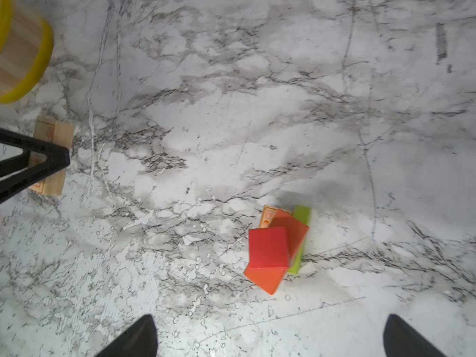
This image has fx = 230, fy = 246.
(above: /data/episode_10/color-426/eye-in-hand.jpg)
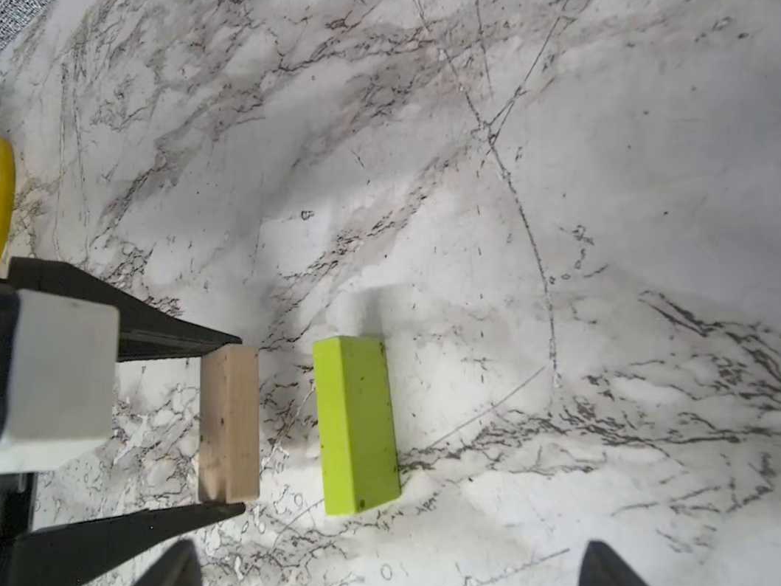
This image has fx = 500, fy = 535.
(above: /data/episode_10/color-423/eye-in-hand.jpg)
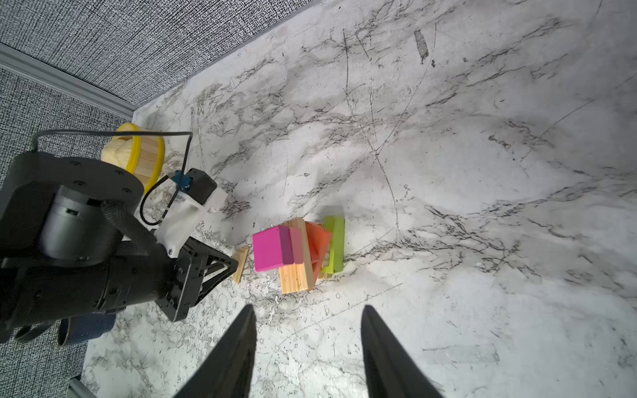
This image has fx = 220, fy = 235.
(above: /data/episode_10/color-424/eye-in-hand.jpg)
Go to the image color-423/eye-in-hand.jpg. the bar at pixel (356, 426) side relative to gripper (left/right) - left
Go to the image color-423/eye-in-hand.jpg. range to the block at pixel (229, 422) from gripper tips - 13 cm
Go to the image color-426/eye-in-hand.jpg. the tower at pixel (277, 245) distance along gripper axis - 8 cm
